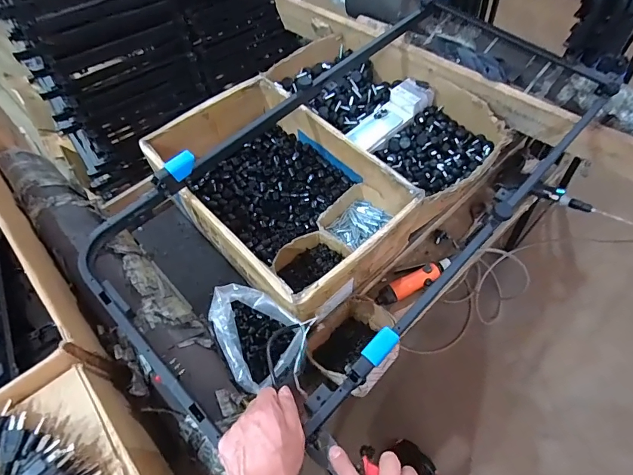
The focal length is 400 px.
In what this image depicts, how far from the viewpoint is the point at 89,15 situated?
4.426 feet

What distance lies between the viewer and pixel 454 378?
145.6 cm

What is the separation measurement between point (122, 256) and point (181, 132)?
1.152 feet

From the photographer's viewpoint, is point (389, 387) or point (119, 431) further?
point (389, 387)

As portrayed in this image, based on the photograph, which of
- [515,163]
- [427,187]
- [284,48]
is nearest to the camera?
[427,187]

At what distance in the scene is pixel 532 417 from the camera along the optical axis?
1.418m

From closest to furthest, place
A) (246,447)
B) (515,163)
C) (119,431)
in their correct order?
(246,447) < (119,431) < (515,163)

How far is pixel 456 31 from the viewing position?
106.3 centimetres

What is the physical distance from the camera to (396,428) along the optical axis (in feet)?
4.647

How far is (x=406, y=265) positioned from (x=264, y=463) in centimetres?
61.3

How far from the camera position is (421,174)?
976mm

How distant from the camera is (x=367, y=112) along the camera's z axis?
1085 mm

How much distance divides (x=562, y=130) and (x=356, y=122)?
501 mm

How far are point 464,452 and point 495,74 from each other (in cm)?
125.6

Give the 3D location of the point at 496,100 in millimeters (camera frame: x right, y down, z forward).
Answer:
(454, -345, 997)

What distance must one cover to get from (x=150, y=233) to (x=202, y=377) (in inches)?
19.01

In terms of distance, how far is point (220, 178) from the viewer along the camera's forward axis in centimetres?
98.1

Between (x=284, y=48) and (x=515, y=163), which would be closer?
(x=515, y=163)

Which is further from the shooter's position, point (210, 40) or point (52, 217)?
point (210, 40)

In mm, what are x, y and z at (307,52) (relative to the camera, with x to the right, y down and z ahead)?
(-26, -525, 1120)

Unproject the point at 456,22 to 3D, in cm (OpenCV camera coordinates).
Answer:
(37.7, -57.9, 106.5)

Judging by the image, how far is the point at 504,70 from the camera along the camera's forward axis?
1.007 meters

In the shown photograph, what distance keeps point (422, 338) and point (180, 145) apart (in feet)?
3.556
